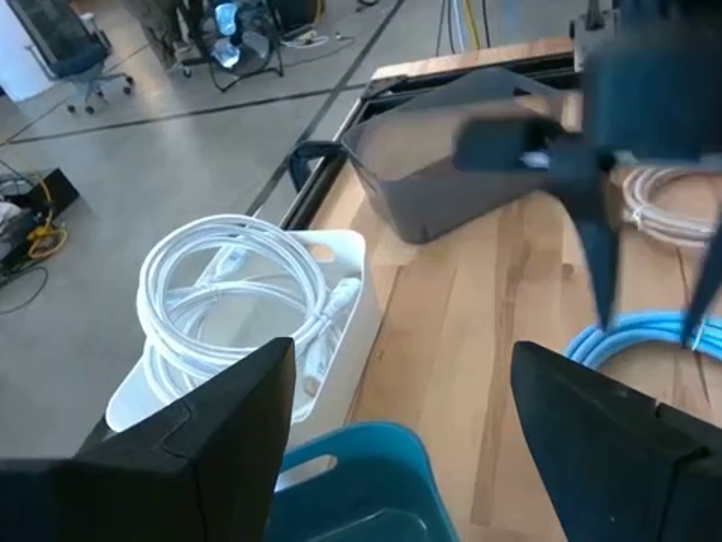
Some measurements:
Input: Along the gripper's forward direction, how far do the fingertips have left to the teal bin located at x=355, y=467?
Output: 123 millimeters.
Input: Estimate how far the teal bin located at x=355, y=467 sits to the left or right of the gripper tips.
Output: 13 millimeters to the left.
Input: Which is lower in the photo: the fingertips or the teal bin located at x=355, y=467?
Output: The teal bin located at x=355, y=467.
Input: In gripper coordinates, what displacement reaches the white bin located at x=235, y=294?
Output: 113 millimeters to the left, then 96 millimeters down, then 277 millimeters forward.
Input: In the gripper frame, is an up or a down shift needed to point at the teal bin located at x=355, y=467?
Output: Down.
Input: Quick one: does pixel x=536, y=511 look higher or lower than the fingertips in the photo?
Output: Lower.
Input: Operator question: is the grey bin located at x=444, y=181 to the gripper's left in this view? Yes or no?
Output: No.
